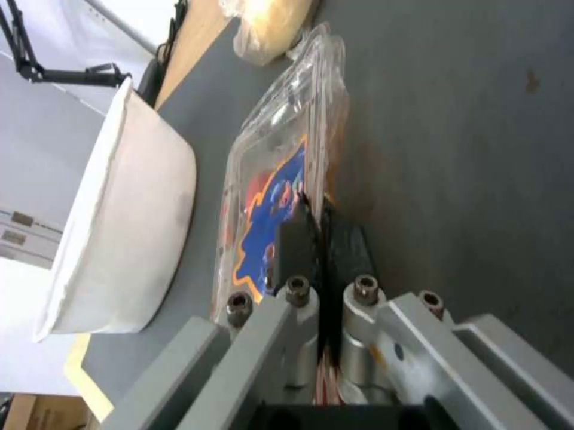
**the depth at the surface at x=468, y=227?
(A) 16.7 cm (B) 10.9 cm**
(B) 10.9 cm

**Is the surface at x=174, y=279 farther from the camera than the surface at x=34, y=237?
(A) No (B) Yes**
(A) No

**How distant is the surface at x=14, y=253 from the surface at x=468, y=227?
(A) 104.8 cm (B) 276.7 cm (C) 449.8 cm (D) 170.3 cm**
(A) 104.8 cm

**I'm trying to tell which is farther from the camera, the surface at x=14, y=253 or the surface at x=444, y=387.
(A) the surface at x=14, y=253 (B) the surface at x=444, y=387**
(A) the surface at x=14, y=253

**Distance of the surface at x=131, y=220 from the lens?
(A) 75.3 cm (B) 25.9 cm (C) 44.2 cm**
(B) 25.9 cm

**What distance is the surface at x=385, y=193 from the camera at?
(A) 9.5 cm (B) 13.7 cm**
(B) 13.7 cm

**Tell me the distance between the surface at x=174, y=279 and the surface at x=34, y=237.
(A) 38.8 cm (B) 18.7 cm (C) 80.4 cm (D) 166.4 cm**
(C) 80.4 cm

